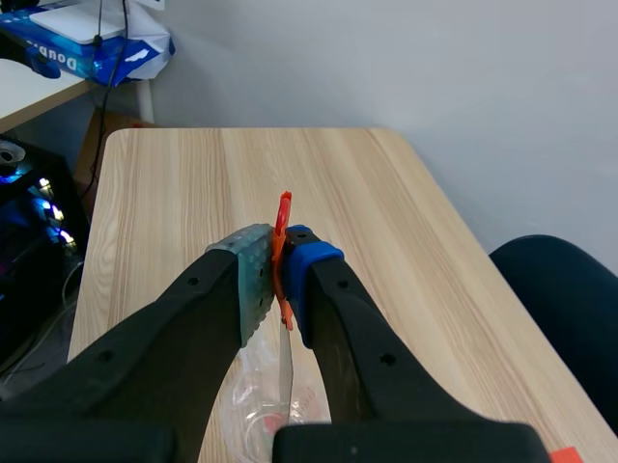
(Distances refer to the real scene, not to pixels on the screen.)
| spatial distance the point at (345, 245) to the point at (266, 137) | 299mm |
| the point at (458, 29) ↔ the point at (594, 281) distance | 478mm |
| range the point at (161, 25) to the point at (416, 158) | 648mm |
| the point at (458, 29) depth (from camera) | 673mm |
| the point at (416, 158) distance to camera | 773mm |
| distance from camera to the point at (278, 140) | 742mm |
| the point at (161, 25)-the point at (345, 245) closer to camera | the point at (345, 245) |
